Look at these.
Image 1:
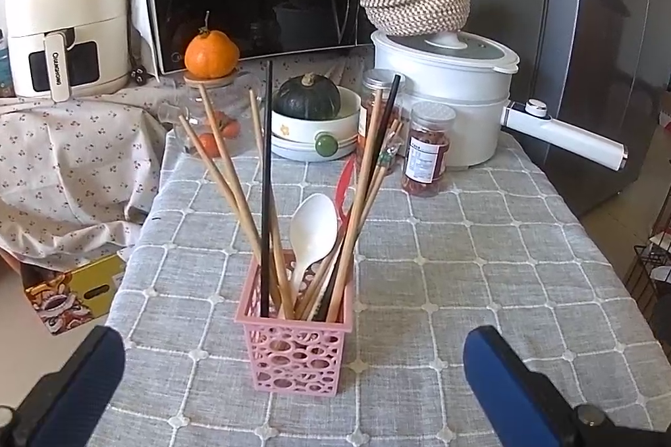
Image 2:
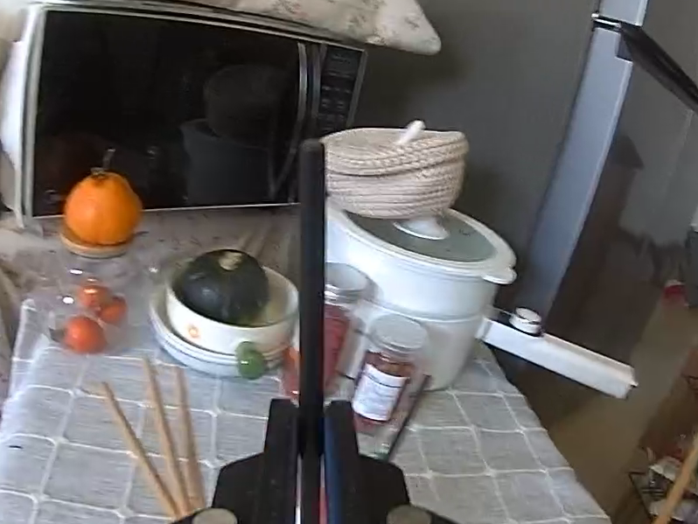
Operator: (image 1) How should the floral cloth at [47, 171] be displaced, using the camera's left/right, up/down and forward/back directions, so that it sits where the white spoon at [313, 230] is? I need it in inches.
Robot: 17.3 to the right, 3.4 down, 12.2 back
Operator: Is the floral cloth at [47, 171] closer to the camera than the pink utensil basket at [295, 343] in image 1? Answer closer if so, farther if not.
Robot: farther
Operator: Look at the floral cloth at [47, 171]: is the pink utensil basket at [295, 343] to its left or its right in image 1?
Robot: right
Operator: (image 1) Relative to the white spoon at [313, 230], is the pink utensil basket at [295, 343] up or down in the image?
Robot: down
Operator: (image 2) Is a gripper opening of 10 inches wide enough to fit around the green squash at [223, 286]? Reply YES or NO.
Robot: YES.
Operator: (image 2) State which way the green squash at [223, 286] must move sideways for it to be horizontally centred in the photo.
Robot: right
